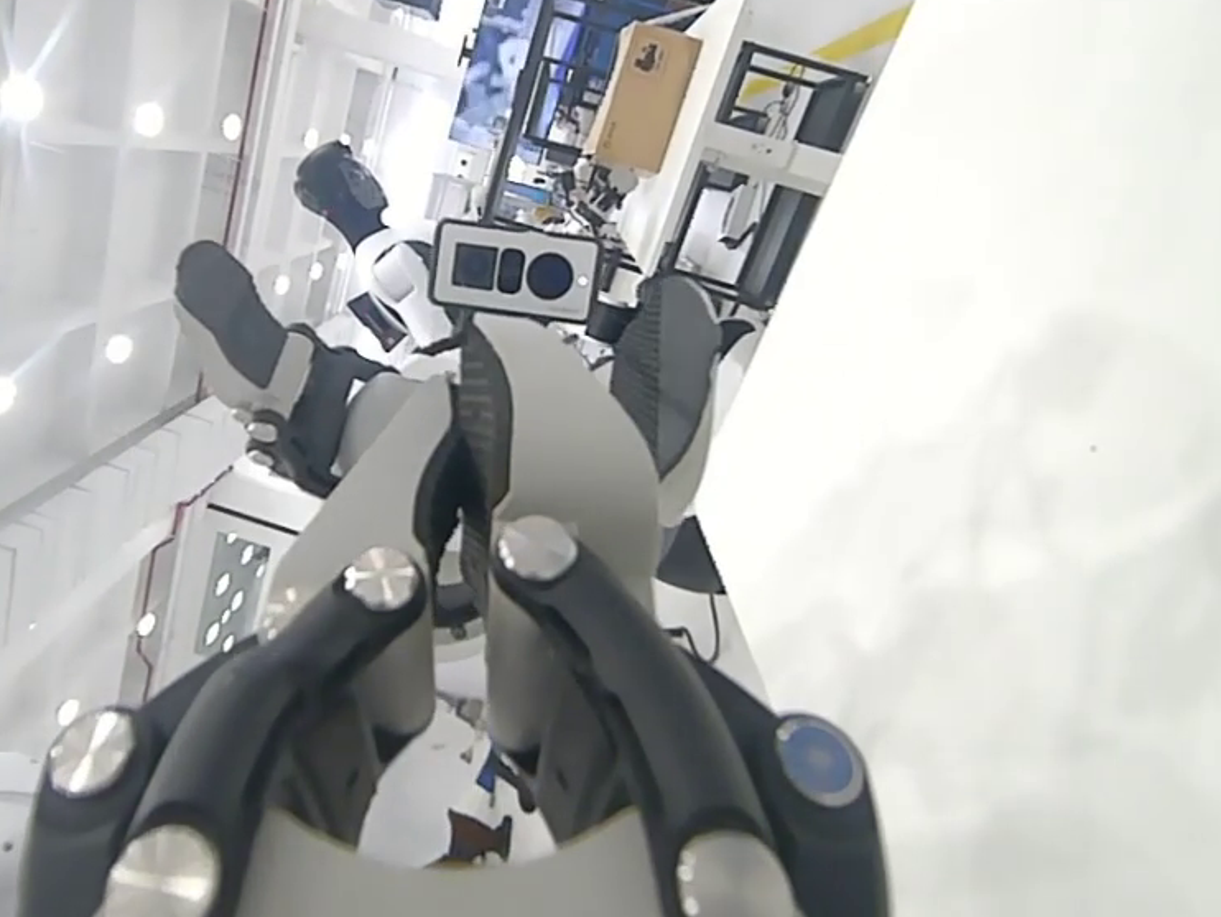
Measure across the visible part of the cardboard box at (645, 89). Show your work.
Actual size ≈ 33.0 cm
Edge pixels: (621, 166), (665, 26)
Apparent size = √((665 - 621)² + (166 - 26)²) = 147 px
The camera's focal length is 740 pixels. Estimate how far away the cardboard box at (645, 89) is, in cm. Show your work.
Distance from the camera = focal length · actual size / apparent size = 740 · 33.0 / 147 = 166.1 cm
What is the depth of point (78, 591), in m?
4.444
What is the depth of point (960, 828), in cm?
24.2
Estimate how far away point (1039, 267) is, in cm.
28.5
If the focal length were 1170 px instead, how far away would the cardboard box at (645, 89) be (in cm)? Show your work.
Distance from the camera = focal length · actual size / apparent size = 1170 · 33.0 / 147 = 262.7 cm
